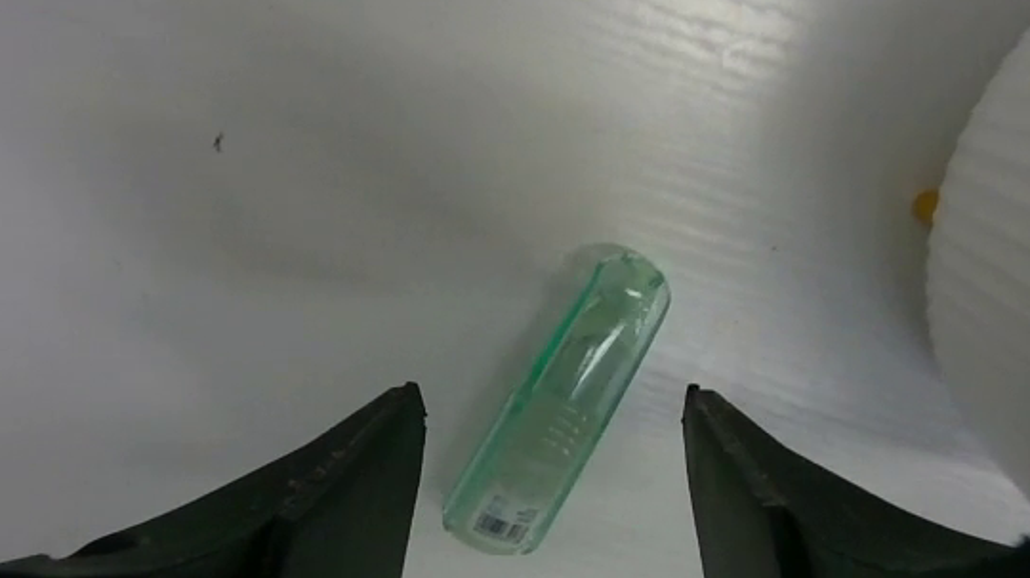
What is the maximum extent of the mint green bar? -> About 3.4 inches.
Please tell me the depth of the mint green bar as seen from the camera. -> About 7.3 inches.
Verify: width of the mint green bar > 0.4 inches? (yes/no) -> Yes.
